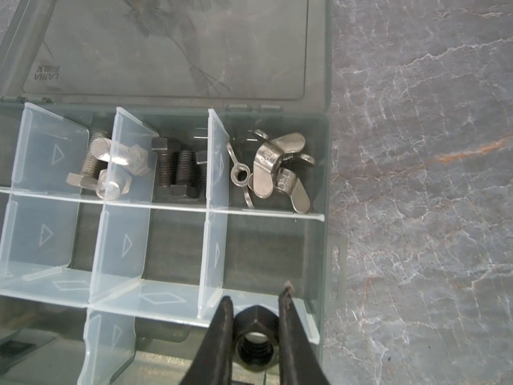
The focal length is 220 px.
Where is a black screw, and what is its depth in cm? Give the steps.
Position in the image: (166, 146)
Edge pixels: (162, 186), (166, 138)
Size in the image = √((166 - 162)² + (186 - 138)²) = 48 px
True size ≈ 3.8 cm
Distance = focal length × true size / size in the image = 220 × 3.8 / 48 = 17.4 cm
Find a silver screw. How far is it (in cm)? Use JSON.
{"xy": [132, 157], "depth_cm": 16.8}
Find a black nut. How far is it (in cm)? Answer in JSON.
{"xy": [256, 321], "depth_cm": 8.3}
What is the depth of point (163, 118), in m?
0.17
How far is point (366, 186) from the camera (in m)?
0.18
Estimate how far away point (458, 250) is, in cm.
17.4
